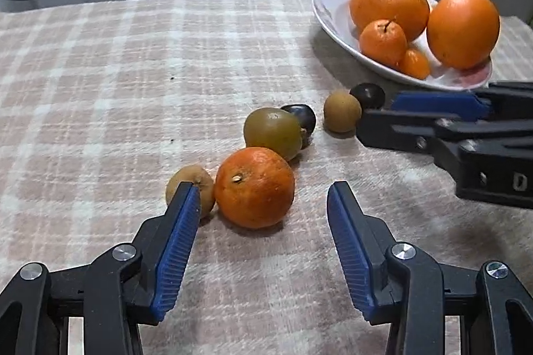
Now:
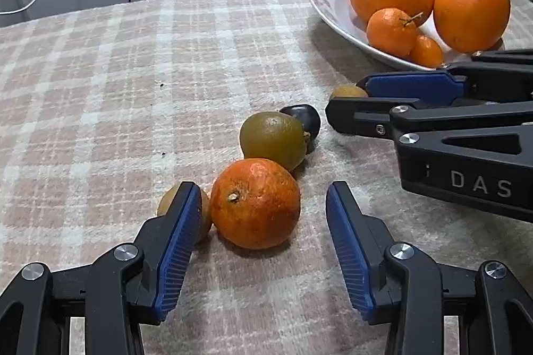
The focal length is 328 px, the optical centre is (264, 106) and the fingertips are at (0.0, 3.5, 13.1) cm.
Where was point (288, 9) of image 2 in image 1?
[292, 16]
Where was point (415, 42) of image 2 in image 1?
[404, 54]
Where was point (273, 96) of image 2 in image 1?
[273, 95]
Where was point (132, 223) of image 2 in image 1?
[141, 200]
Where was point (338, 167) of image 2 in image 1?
[329, 163]
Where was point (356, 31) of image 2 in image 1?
[353, 41]
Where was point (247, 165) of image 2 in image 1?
[250, 152]
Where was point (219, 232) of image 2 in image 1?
[220, 211]
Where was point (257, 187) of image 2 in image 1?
[258, 171]
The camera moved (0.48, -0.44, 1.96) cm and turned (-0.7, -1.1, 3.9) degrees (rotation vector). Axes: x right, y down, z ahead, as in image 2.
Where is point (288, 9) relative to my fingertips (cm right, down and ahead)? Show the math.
Match in image 1: (292, 16)
Lens distortion: small
Without the rotation = (292, 16) rotated by (0.7, 1.1, -3.9) degrees = (292, 10)
Disparity in x = 292 − 288 = 4 px, too small to triangulate
Depth ≈ 29.0 cm
Right of the camera ≈ 2.2 cm
Down from the camera ≈ -8.9 cm
Offset = (right, down, depth) − fingertips = (2.2, -8.9, 29.0) − (0.0, 3.5, 13.1) = (2.2, -12.4, 15.9) cm
If I closed now, would that point be between the fingertips? no
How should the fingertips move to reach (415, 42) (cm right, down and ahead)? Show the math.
Match in image 1: (404, 54)
Lens distortion: too large to triangulate
Depth ≈ 21.4 cm
Right of the camera ≈ 10.8 cm
Down from the camera ≈ -4.6 cm
Offset = (right, down, depth) − fingertips = (10.8, -4.6, 21.4) − (0.0, 3.5, 13.1) = (10.8, -8.1, 8.3) cm
If I closed now, would that point be between the fingertips? no
